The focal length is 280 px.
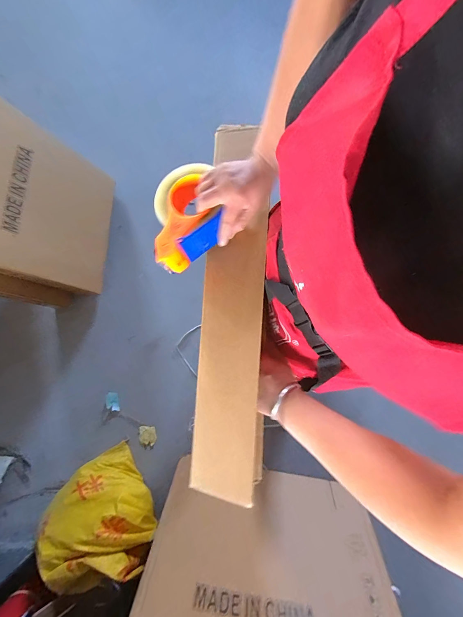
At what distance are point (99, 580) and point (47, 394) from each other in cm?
83.7

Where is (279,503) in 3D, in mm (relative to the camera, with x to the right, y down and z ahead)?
(183, 745, 1067)

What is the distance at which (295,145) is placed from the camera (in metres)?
0.21

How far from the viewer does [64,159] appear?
3.845ft

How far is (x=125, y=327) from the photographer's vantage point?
1.36 m

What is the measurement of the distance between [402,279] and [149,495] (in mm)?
1278

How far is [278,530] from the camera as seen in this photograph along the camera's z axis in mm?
993

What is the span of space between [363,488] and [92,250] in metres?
1.39

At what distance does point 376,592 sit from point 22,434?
151.5 centimetres

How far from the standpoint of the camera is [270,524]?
1.00 metres

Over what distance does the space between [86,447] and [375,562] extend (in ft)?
4.21

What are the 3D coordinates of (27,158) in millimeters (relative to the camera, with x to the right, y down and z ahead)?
(-771, -567, 1057)

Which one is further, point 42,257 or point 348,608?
point 42,257

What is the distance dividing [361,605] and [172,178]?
126.2 centimetres

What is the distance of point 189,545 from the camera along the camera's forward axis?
90.1 cm

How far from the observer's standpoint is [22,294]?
114.5 centimetres

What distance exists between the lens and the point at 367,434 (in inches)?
13.05

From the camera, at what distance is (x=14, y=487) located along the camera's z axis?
119.4cm

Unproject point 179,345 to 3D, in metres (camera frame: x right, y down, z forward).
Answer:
(-0.244, 0.174, 1.325)

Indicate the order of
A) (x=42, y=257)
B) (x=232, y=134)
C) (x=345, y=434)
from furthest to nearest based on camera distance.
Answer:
(x=42, y=257) > (x=232, y=134) > (x=345, y=434)

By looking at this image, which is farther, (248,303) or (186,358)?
(186,358)

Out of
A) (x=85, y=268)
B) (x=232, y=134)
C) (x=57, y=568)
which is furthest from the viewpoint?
(x=85, y=268)

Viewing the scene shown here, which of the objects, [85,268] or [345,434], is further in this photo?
[85,268]
